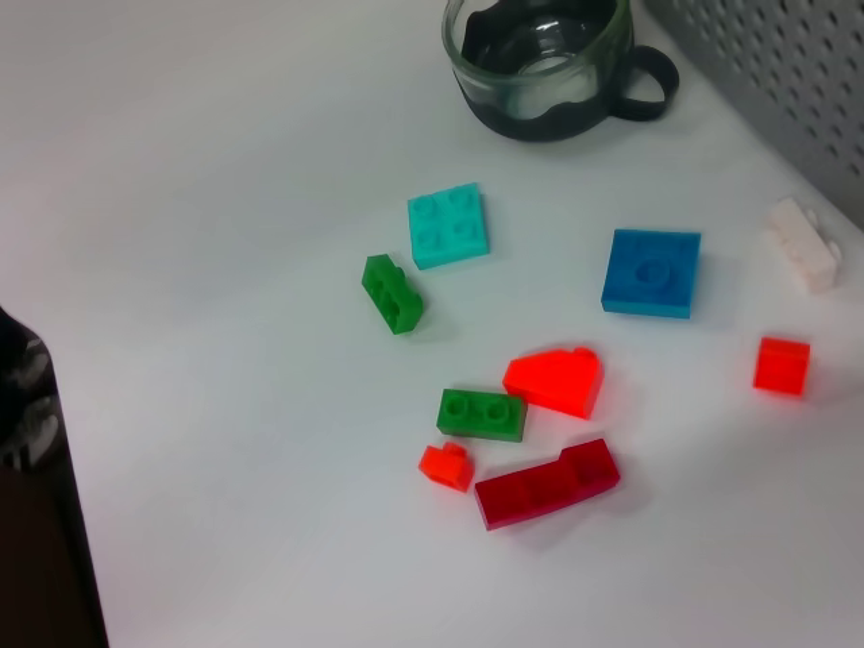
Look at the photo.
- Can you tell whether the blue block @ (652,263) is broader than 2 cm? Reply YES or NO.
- YES
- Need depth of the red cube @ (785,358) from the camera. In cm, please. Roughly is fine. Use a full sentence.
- From the lens, the red cube @ (785,358) is about 28 cm away.
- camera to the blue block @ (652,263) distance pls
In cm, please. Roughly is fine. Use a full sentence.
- Relative to the camera, the blue block @ (652,263) sits at a depth of 31 cm.
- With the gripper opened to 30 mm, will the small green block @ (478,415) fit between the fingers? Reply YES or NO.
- YES
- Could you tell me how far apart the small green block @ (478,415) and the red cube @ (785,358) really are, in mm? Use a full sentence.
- The actual distance between the small green block @ (478,415) and the red cube @ (785,358) is close to 108 mm.
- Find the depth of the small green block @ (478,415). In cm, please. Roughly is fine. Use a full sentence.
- The small green block @ (478,415) is at a depth of 30 cm.
